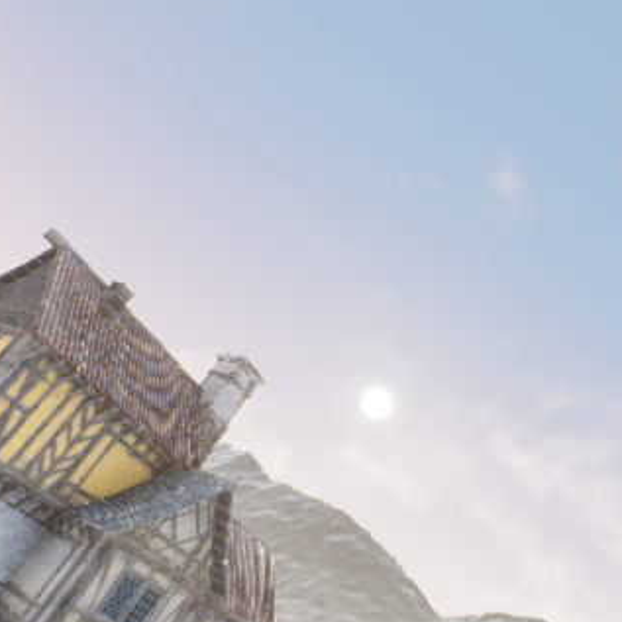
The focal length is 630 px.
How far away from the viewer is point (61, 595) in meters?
16.3

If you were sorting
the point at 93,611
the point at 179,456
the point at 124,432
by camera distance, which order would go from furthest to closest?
the point at 179,456, the point at 124,432, the point at 93,611

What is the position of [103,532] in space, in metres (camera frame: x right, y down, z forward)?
(-5.49, 6.12, 17.25)

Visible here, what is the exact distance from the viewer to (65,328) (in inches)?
711

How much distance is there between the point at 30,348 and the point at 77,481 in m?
3.97

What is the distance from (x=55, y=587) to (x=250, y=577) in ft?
28.1

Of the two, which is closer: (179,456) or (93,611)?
(93,611)

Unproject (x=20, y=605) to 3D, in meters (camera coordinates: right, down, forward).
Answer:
(-7.46, 7.82, 16.72)

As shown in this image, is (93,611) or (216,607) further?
(216,607)

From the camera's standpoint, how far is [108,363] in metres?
19.2

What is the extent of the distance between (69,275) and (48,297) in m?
1.44

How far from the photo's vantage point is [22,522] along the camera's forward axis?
17.9 meters

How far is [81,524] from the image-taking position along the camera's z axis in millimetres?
17561

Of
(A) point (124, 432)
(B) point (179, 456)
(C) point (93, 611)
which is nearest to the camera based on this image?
(C) point (93, 611)

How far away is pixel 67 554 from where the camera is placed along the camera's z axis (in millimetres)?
17285

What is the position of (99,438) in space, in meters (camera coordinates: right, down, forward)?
(-5.84, 3.82, 18.65)

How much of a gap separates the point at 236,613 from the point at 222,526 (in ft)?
14.4

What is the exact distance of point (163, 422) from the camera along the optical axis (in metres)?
20.5

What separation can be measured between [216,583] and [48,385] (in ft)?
25.5

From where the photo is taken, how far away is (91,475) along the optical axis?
18590 millimetres

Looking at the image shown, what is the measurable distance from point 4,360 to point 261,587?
12826 millimetres

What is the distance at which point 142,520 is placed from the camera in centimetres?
1712
